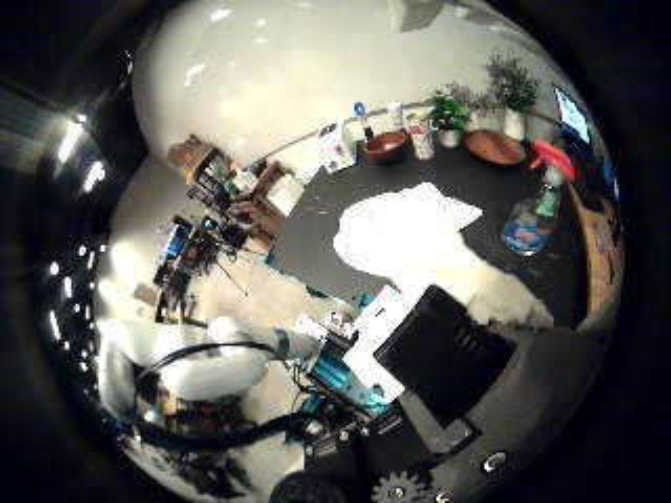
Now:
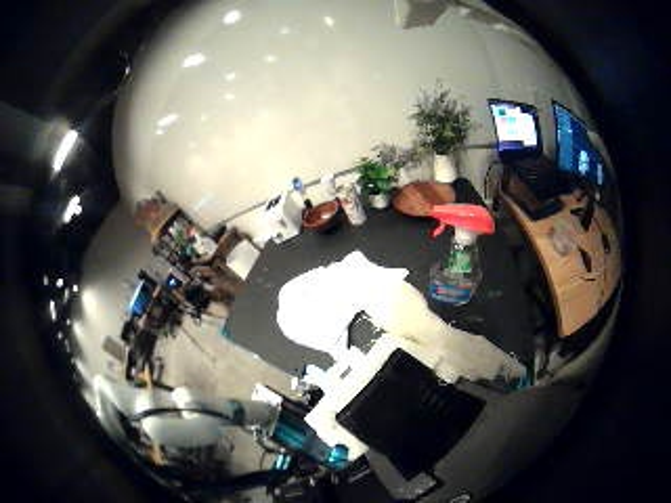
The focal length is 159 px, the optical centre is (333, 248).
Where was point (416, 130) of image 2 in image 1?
[489, 81]
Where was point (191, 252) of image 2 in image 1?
[230, 188]
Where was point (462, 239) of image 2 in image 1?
[554, 179]
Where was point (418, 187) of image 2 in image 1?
[490, 135]
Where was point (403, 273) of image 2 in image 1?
[477, 213]
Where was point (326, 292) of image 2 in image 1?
[395, 219]
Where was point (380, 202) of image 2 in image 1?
[450, 140]
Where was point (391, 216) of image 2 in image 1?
[461, 156]
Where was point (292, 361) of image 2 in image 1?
[347, 289]
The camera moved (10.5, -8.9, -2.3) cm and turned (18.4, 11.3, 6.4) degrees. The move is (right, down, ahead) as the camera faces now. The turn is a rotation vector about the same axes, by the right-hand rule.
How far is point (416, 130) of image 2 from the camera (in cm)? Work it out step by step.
Same point in image 1: (489, 81)
Lens distortion: too large to triangulate
Depth ≈ 57.0 cm
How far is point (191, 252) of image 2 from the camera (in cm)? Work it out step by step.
Same point in image 1: (230, 188)
Lens distortion: too large to triangulate
Depth ≈ 136.2 cm
